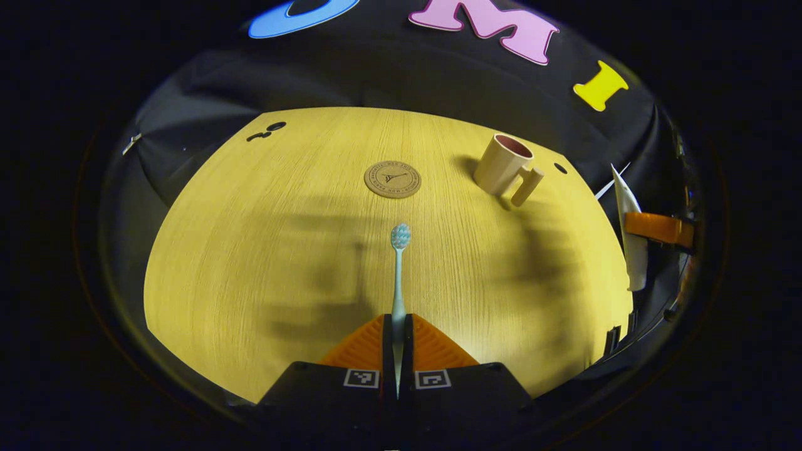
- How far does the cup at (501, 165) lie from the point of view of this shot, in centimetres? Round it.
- 28 centimetres.
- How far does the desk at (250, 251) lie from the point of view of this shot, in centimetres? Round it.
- 19 centimetres.
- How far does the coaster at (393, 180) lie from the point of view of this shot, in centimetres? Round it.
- 30 centimetres.
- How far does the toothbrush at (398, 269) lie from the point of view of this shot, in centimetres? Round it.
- 15 centimetres.
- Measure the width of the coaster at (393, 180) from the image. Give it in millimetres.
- 88 millimetres.
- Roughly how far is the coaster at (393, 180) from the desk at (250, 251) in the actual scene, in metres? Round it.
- 0.23 metres.
